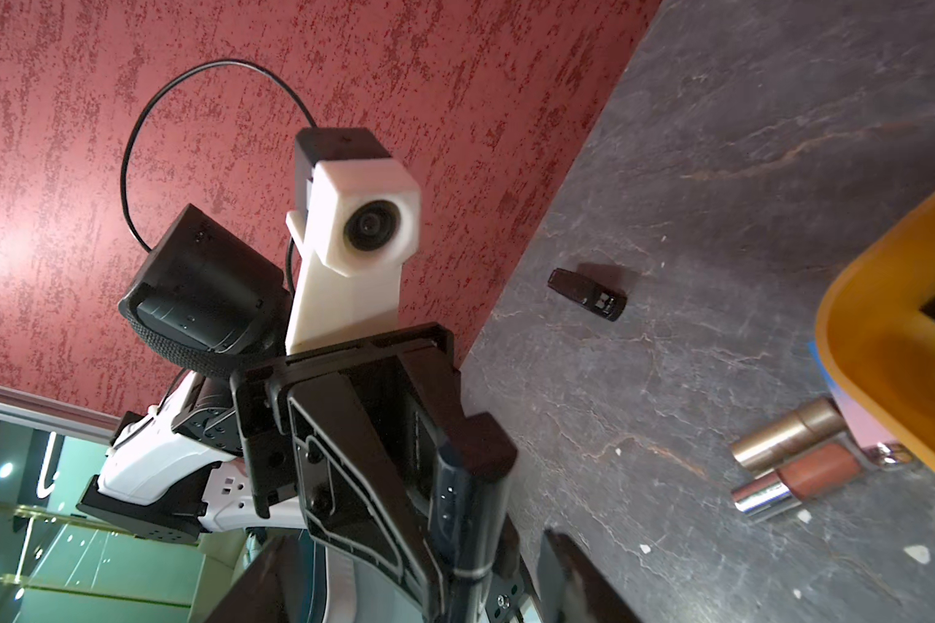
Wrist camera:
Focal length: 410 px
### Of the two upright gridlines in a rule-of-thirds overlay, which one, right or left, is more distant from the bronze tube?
Left.

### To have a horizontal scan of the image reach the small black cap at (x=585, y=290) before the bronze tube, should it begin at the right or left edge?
Left.

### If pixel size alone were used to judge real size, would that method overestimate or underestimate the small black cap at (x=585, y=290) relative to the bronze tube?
Underestimate.

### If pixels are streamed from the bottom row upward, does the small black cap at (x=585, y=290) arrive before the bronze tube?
No.

